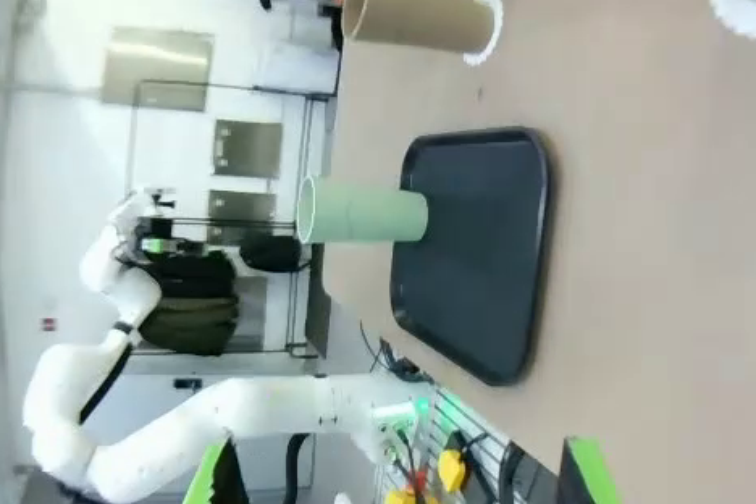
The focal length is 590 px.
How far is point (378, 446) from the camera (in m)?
1.095
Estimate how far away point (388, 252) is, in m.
0.890
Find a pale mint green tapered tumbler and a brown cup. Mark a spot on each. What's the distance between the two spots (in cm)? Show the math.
Pale mint green tapered tumbler: at (338, 212), depth ~ 70.0 cm
Brown cup: at (388, 7), depth ~ 55.6 cm
Offset across the image ~ 20.7 cm
Depth offset = 70.0 - 55.6 = 14.4 cm
Distance = sqrt(offset across the image**2 + depth offset**2) = sqrt(20.7**2 + 14.4**2) = 25.2 cm
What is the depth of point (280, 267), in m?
4.299
